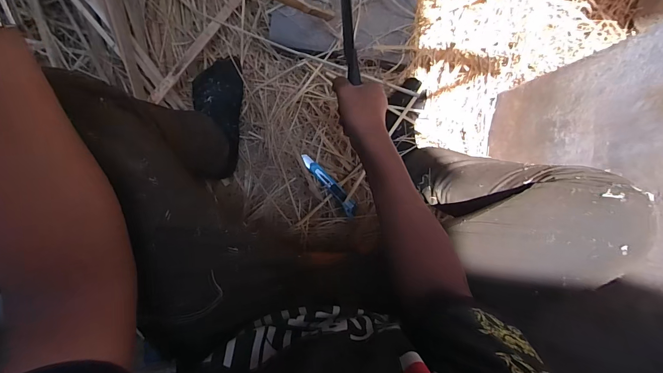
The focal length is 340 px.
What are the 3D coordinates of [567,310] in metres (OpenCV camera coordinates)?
(0.339, 0.178, 0.490)

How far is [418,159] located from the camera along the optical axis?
686 mm

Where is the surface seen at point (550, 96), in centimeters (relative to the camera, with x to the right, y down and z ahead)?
(41.1, -16.9, 64.1)

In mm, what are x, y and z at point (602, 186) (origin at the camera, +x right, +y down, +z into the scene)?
(313, 0, 395)

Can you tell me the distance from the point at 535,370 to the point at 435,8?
27.54 inches

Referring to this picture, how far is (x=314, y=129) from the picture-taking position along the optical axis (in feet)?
2.372

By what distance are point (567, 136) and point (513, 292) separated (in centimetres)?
29.0

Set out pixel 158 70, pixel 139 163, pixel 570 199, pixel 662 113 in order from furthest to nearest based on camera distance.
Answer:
pixel 158 70
pixel 662 113
pixel 570 199
pixel 139 163

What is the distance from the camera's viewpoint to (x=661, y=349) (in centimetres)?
41.3

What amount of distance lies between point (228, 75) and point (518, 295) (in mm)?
657

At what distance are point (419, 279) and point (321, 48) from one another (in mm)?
480

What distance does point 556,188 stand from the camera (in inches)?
16.54

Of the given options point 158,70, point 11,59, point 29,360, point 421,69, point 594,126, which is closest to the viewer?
point 11,59

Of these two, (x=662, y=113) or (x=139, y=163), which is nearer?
(x=139, y=163)

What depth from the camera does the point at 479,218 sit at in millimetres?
457

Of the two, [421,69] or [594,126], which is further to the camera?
[421,69]

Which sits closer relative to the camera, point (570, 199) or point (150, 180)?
point (150, 180)

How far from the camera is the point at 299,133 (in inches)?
28.32

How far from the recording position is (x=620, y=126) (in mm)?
502

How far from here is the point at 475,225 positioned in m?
0.449

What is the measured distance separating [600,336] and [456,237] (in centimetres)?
23.3

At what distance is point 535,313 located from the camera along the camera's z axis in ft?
1.692

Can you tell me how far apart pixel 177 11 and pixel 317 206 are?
0.499 m
